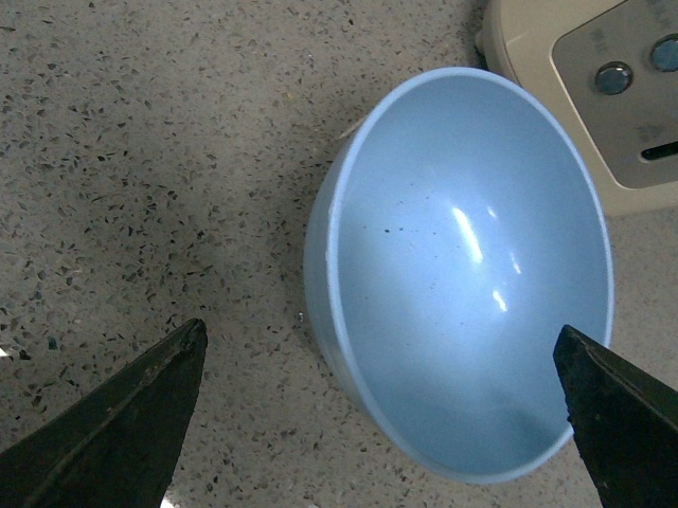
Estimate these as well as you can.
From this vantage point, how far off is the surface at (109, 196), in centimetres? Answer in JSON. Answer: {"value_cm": 13.0}
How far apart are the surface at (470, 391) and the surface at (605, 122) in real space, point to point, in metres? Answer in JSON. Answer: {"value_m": 0.134}
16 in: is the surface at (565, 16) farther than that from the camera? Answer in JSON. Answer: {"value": false}
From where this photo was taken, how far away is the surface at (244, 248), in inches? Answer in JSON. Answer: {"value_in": 5.9}
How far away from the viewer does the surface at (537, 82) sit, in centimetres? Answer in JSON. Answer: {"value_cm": 19.5}
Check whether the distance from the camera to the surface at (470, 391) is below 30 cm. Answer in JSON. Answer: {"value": true}
